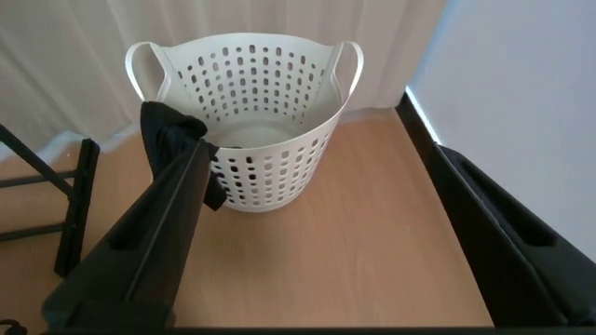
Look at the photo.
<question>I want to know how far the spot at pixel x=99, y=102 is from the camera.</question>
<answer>81.7 centimeters.</answer>
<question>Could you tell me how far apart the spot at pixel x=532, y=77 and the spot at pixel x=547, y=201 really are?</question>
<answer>23.8 centimeters.</answer>
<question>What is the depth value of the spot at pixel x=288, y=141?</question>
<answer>54.2 centimeters.</answer>
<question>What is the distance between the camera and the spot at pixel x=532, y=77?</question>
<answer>57.1 centimeters.</answer>
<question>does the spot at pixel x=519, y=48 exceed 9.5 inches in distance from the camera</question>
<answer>Yes.</answer>
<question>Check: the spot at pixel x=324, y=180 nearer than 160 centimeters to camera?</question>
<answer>Yes.</answer>
